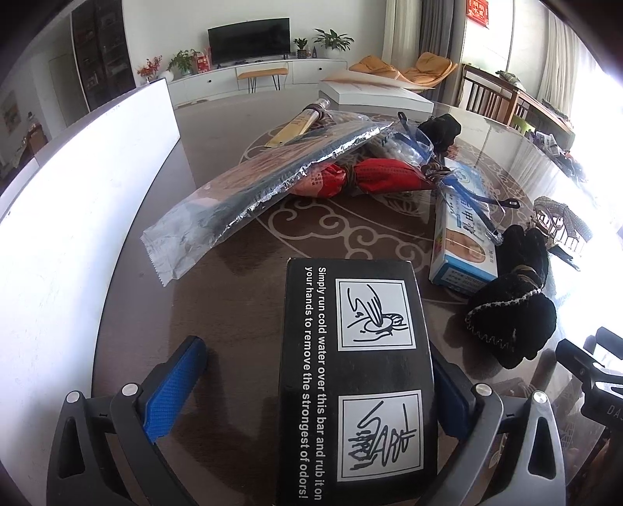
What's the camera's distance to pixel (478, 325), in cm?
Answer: 10.6 centimetres
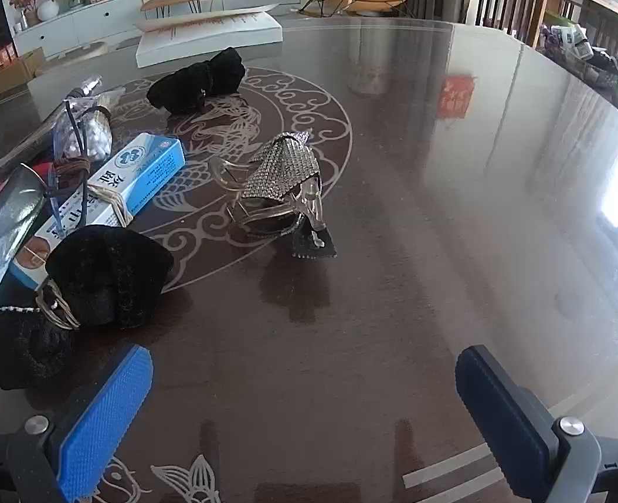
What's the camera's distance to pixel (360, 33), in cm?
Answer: 48.3 centimetres
